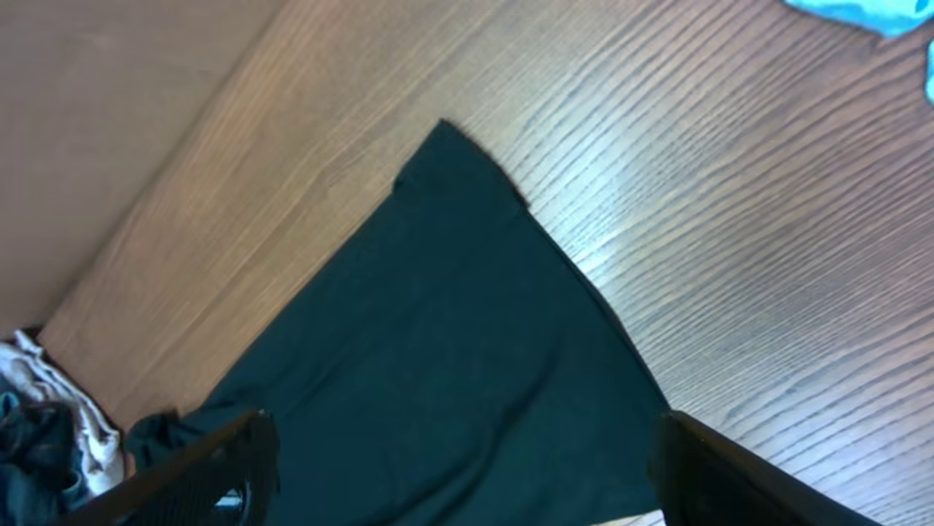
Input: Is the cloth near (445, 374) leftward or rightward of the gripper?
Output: Left.
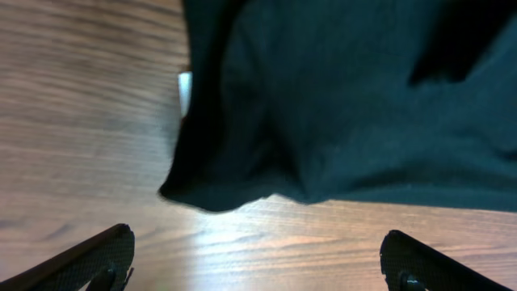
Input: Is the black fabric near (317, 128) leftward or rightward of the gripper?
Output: Right.
